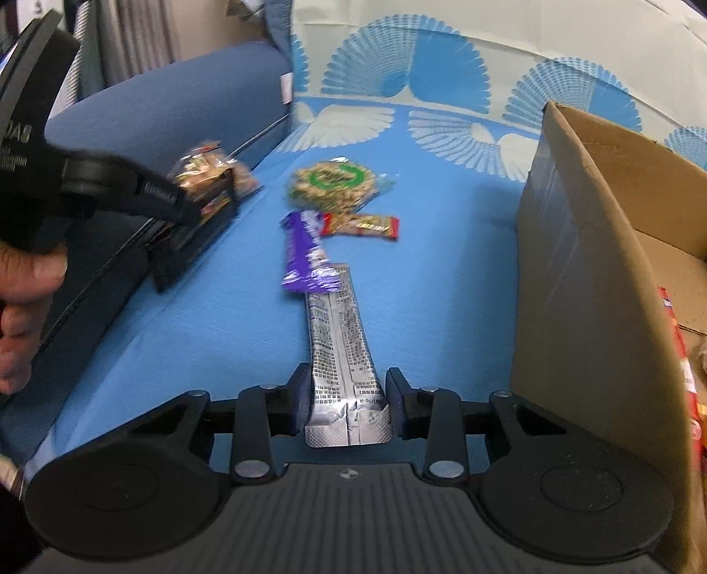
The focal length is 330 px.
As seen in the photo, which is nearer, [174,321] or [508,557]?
[508,557]

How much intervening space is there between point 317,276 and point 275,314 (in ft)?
0.170

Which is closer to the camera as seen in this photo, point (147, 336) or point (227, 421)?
point (227, 421)

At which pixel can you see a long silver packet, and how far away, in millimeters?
[340, 345], 154 millimeters

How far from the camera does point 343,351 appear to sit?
151 mm

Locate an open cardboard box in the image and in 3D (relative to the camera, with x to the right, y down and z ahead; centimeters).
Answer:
[588, 274], at (9.6, -0.9, 10.8)

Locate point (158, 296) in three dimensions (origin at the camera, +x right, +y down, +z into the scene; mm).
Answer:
(-166, 0, 253)

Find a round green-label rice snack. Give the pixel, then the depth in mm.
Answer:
(334, 183), 305 mm

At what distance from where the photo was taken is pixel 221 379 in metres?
0.196

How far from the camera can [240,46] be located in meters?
0.412

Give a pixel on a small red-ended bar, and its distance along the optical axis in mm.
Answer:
(360, 225), 283 mm

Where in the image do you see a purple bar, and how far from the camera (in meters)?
[305,252], 0.233 meters

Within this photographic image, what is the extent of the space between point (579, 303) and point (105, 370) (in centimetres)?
30.2

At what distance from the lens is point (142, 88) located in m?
0.241

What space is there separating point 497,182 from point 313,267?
28.1 cm

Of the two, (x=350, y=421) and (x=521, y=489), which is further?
(x=350, y=421)

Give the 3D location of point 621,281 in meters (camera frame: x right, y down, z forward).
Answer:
(0.087, -0.005, 0.080)

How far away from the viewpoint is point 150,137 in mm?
238

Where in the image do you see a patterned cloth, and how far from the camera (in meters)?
[442, 177], 0.370 meters

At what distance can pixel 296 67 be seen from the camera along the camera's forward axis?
0.454 meters

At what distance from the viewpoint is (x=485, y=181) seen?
362 mm

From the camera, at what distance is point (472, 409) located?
87 millimetres

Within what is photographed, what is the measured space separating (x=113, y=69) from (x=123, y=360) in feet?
2.327
